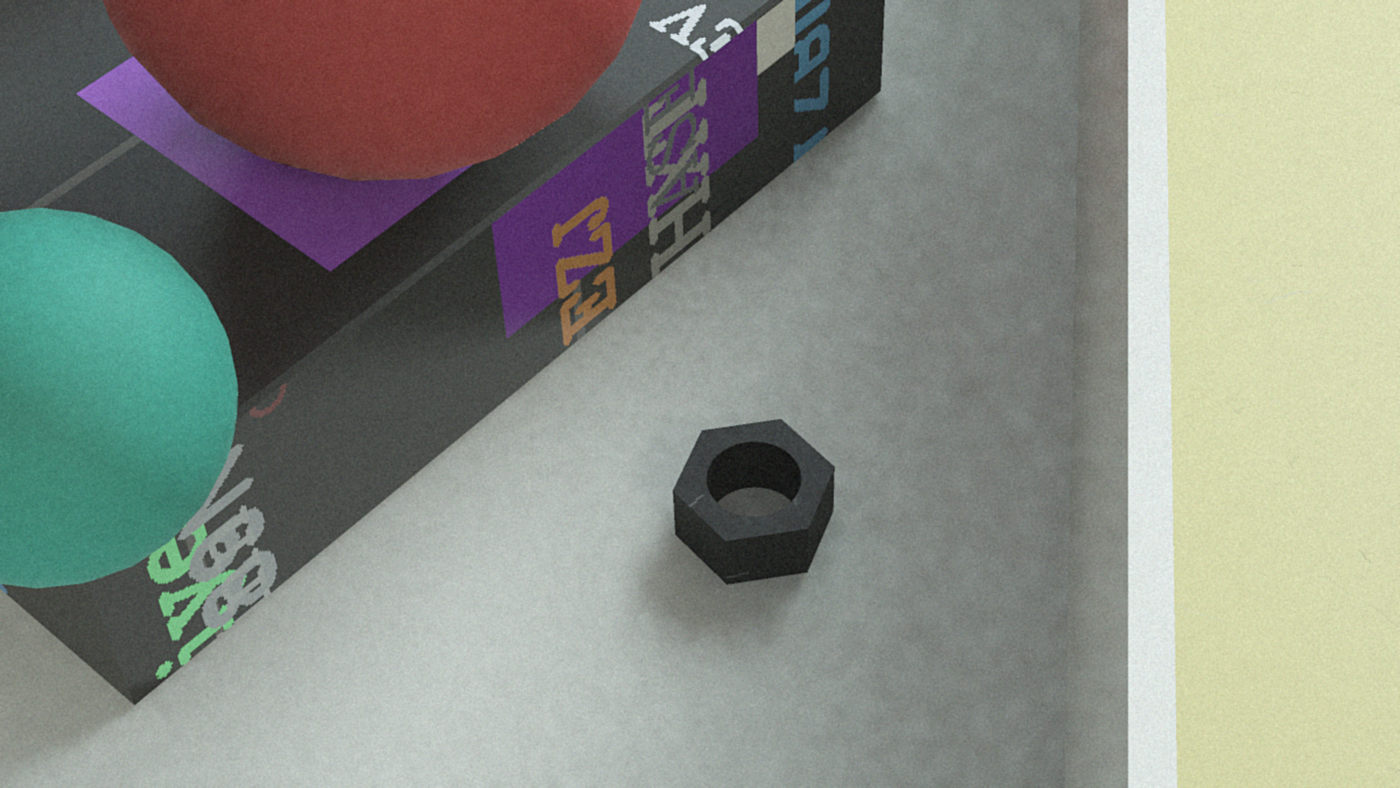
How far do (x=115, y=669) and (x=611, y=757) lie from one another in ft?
0.213

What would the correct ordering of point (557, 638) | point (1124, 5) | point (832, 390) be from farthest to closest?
point (832, 390), point (557, 638), point (1124, 5)

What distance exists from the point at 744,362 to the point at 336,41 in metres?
0.095

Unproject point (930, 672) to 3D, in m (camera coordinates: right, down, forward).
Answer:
(0.030, 0.036, 0.309)

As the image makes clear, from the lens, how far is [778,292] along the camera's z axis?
353 mm

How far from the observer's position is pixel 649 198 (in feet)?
1.123

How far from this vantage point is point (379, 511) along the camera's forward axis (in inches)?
12.94

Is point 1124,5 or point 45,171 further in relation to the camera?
point 45,171

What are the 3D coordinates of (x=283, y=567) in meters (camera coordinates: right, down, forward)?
(-0.056, 0.023, 0.318)

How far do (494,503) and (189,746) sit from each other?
54mm

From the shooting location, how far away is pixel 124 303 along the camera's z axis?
25.3 centimetres

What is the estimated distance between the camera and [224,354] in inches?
10.46

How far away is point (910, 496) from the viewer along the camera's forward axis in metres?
0.328

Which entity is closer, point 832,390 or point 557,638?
point 557,638

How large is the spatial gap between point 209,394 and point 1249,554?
14.6 cm

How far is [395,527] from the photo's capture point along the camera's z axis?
327 mm

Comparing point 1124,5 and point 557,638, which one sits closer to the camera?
point 1124,5

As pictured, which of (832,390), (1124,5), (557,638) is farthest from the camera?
(832,390)

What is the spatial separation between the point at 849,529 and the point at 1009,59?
0.100 metres

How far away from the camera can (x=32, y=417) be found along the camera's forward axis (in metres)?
0.247

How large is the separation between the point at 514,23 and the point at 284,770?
0.100 m

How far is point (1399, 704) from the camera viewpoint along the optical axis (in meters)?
0.307

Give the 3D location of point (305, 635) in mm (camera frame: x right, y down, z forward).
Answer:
(-53, 32, 315)
